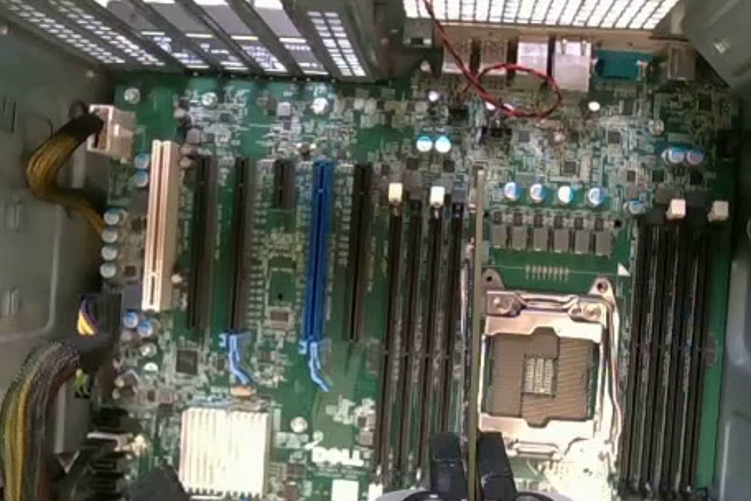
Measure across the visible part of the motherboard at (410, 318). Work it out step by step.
Actual span ≈ 30.8 cm
Opposite edges: (119, 329), (723, 308)
Span in pixels = √((723 − 119)² + (329 − 308)²) = 604 px
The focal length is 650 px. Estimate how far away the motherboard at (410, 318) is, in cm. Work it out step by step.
Distance = focal length × actual span / span in pixels = 650 × 30.8 / 604 = 33.1 cm
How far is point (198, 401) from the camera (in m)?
0.34
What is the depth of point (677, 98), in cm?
32.4
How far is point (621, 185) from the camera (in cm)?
32.6
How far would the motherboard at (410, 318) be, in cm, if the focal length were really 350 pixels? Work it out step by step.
Distance = focal length × actual span / span in pixels = 350 × 30.8 / 604 = 17.8 cm
